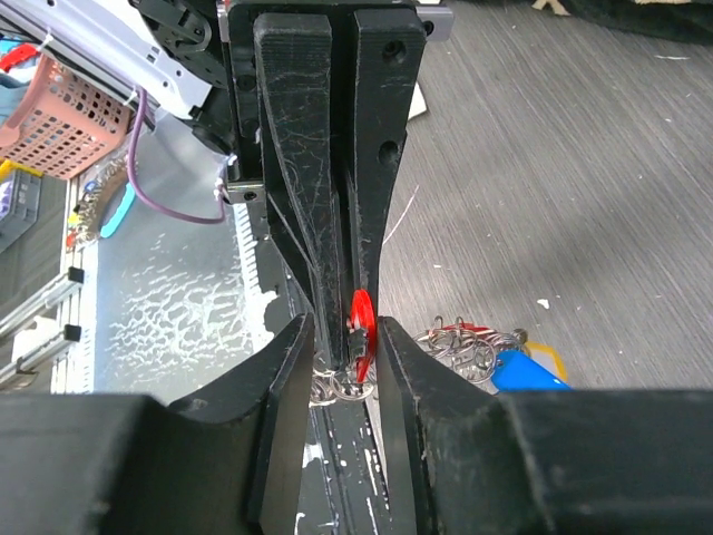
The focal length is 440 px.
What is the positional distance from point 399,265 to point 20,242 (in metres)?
3.614

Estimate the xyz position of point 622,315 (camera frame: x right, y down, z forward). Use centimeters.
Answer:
(21.5, 3.4, 34.3)

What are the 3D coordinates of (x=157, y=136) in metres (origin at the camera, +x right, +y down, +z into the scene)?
(-0.360, -0.254, 0.812)

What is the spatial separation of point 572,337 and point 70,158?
96.0cm

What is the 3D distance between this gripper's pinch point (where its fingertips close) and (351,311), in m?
0.012

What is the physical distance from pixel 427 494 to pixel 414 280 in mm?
389

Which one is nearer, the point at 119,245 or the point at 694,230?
the point at 694,230

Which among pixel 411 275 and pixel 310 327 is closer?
pixel 310 327

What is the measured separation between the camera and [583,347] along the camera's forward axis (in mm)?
351

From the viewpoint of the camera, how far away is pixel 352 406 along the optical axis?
443 mm

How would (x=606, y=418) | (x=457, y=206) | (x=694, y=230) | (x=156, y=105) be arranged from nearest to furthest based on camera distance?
(x=606, y=418), (x=694, y=230), (x=457, y=206), (x=156, y=105)

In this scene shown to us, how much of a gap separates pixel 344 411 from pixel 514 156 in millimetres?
306

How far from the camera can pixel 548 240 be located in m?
0.389

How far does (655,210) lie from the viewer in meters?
0.352

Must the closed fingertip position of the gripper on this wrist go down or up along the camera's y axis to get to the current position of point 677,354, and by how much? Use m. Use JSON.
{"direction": "down", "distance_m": 0.043}

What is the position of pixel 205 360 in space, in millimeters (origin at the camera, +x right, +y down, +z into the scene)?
(-190, 115, 571)

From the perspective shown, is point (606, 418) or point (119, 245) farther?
point (119, 245)

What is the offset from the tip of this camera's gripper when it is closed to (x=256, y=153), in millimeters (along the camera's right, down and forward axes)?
(-38, -69, 40)

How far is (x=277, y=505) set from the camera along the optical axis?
7.9 centimetres

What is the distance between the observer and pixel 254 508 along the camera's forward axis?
6.8 cm

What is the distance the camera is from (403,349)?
4.29 inches

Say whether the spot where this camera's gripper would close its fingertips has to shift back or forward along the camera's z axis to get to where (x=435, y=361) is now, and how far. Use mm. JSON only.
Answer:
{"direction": "back", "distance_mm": 49}

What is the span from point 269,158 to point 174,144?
27.14 inches

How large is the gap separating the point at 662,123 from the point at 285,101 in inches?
14.68

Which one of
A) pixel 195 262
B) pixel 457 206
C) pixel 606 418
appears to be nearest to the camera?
pixel 606 418

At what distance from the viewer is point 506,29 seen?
47.6 cm

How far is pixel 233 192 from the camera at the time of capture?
0.198 meters
